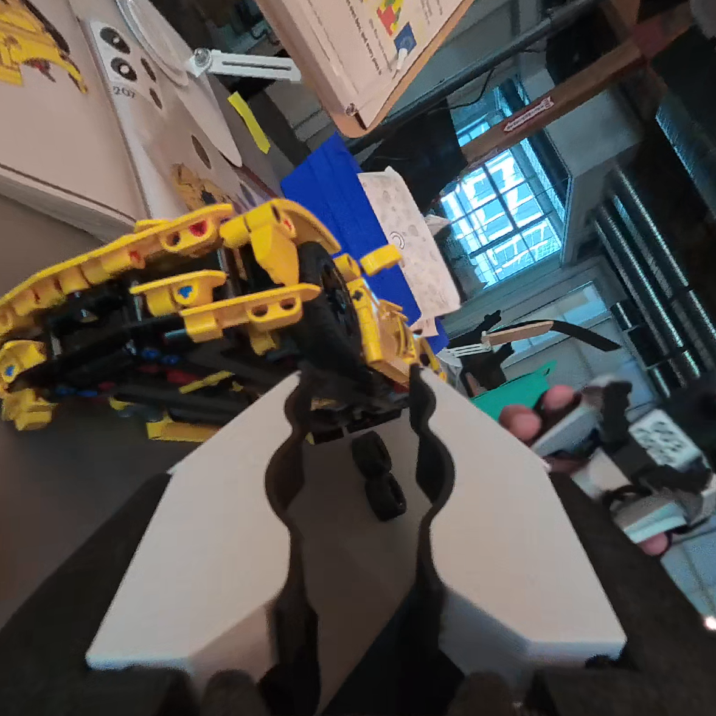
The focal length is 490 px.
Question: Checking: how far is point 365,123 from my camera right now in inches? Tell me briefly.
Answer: Point 365,123 is at a depth of 22.8 inches.

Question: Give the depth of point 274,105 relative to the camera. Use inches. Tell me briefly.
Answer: The camera sees point 274,105 at a depth of 191.2 inches.

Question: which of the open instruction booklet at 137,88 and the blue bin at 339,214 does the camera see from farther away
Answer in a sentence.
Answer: Of the open instruction booklet at 137,88 and the blue bin at 339,214, the more distant from the viewpoint is the blue bin.

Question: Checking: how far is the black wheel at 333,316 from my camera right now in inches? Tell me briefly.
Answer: The black wheel at 333,316 sits 6.3 inches from the camera.

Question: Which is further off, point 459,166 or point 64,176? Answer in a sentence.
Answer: Of point 459,166 and point 64,176, the one farther from the camera is point 459,166.

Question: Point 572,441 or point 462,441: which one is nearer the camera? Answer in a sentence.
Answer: Between point 572,441 and point 462,441, the one closer to the camera is point 462,441.

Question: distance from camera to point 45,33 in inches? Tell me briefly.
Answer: The range from the camera to point 45,33 is 11.9 inches.

